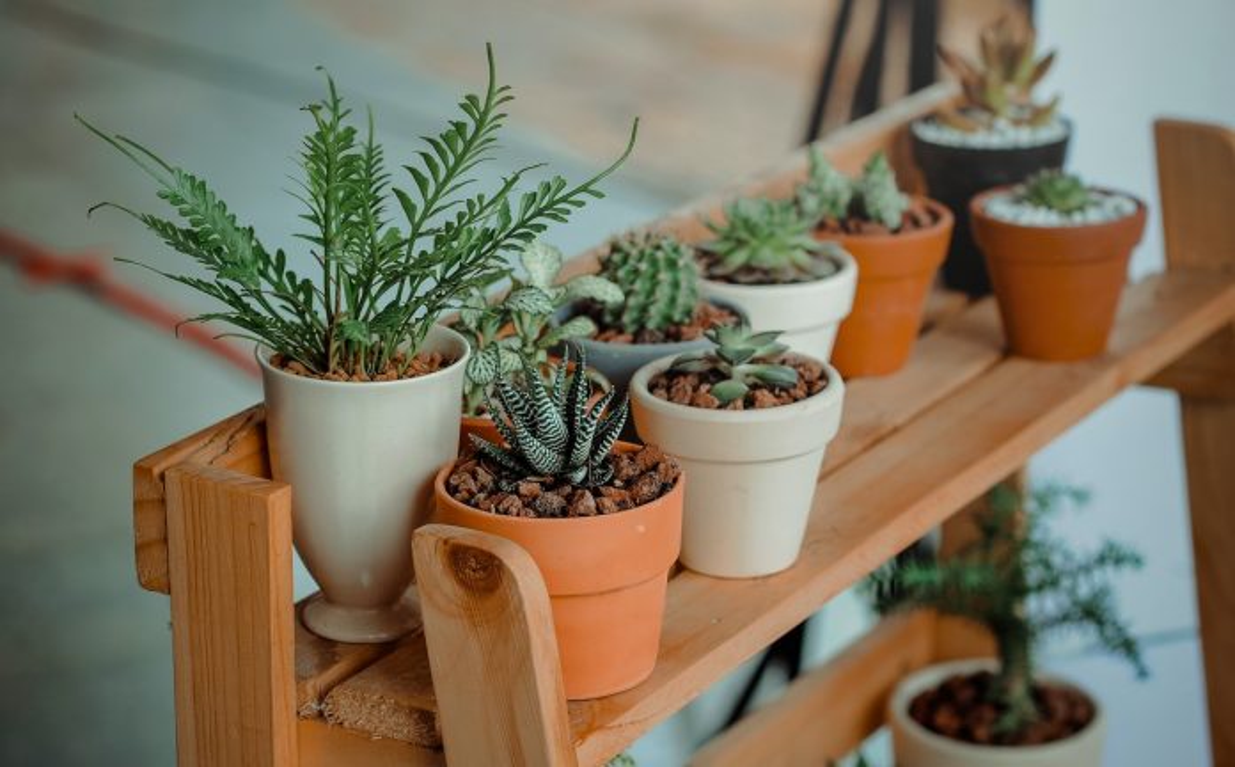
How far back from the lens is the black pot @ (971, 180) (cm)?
172.4 cm
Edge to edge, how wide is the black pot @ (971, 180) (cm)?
9.4 cm
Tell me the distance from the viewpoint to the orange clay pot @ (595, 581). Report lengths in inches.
45.5 in
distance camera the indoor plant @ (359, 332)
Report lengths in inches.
46.0 in
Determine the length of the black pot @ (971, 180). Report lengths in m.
0.131 m
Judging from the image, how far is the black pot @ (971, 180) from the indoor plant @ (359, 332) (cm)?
66.2 cm
